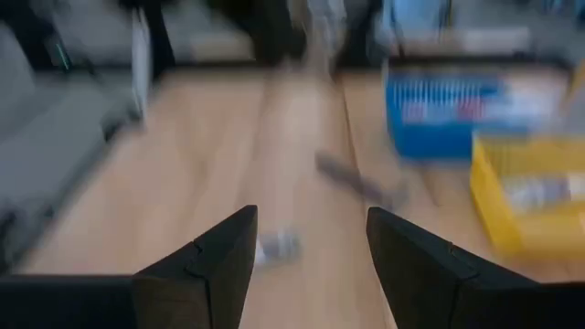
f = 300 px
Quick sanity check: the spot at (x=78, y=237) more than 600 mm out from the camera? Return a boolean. False
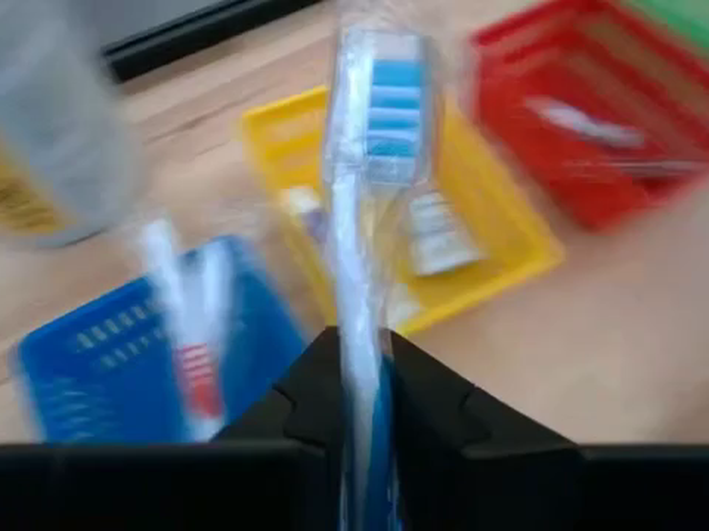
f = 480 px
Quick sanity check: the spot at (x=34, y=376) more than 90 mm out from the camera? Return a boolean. True
